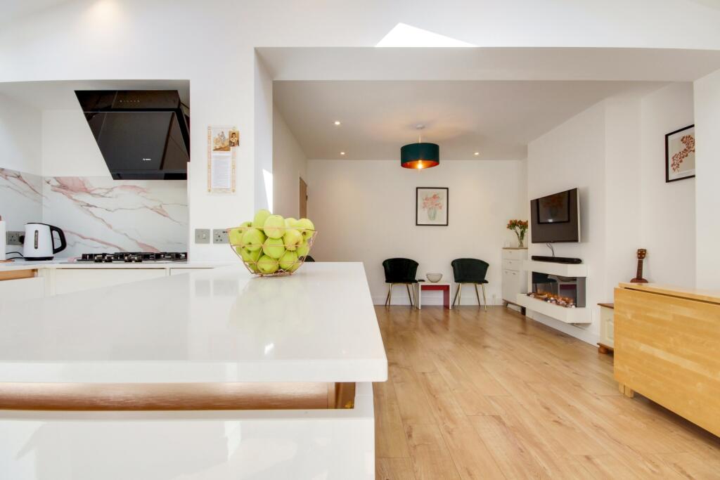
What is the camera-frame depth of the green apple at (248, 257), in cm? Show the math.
Edges: (238, 254), (262, 254)
Actual size across the line of sight ≈ 7.1 cm
Size in pixels = 262 − 238 = 24 px
Focal length ≈ 330 px
Depth = focal length × actual size / size in pixels = 330 × 7.1 / 24 = 97.6 cm
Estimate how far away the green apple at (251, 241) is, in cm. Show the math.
Edges: (241, 239), (265, 239)
Actual size across the line of sight ≈ 7.1 cm
Size in pixels = 265 − 241 = 24 px
Depth = focal length × actual size / size in pixels = 330 × 7.1 / 24 = 97.6 cm
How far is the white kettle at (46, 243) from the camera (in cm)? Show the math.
Edges: (23, 241), (66, 241)
Actual size across the line of sight ≈ 33.1 cm
Size in pixels = 66 − 23 = 43 px
Depth = focal length × actual size / size in pixels = 330 × 33.1 / 43 = 254.0 cm
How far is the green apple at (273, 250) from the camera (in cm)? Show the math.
Edges: (262, 248), (285, 248)
Actual size across the line of sight ≈ 6.8 cm
Size in pixels = 285 − 262 = 23 px
Depth = focal length × actual size / size in pixels = 330 × 6.8 / 23 = 97.6 cm
